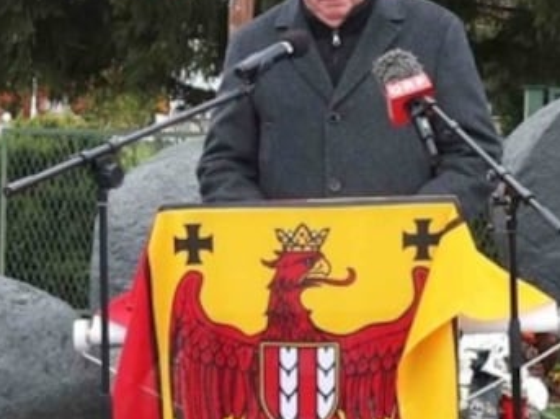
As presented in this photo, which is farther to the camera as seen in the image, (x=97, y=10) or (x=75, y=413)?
(x=97, y=10)

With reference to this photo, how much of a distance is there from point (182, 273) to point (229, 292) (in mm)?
113

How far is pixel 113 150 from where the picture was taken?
8.75 m

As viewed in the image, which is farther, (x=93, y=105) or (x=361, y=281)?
(x=93, y=105)

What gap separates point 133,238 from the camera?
57.7 ft

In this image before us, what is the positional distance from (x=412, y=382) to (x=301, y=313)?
296 millimetres

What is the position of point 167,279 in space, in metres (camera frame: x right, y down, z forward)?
(-0.24, 0.15, 9.28)

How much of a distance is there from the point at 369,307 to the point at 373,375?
147mm

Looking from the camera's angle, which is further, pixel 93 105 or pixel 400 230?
pixel 93 105

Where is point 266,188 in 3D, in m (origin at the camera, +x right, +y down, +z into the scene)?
(-0.03, -0.05, 10.02)

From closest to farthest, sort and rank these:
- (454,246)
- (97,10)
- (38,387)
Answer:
(454,246)
(38,387)
(97,10)

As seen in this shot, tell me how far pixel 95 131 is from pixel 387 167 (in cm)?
1212

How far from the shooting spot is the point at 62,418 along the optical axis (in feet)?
53.6

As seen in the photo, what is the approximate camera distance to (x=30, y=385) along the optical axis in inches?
636

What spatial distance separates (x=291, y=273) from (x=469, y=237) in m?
0.39

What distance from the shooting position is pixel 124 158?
72.1ft

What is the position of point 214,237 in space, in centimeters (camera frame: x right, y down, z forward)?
(-14, 6, 919)

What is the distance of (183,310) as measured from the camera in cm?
929

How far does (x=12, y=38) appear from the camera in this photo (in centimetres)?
2755

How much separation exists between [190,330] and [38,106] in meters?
26.3

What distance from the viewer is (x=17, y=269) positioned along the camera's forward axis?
72.7 ft

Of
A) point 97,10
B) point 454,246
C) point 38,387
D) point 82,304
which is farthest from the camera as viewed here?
point 97,10

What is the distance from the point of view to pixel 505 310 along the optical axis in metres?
9.16
